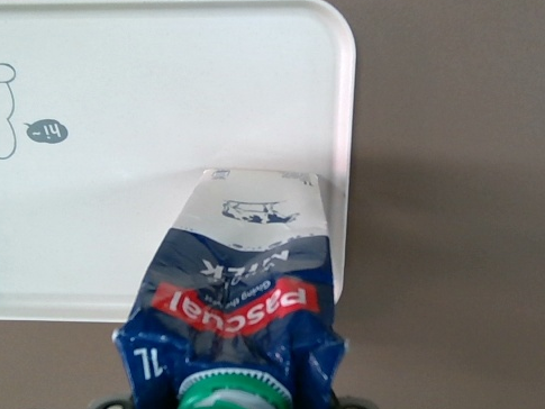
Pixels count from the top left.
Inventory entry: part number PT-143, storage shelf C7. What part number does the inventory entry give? PT-143
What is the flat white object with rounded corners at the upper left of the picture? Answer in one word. Tray
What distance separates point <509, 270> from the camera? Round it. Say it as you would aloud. thirty-two centimetres
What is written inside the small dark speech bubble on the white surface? The word "hi"
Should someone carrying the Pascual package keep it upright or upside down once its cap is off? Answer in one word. Upright
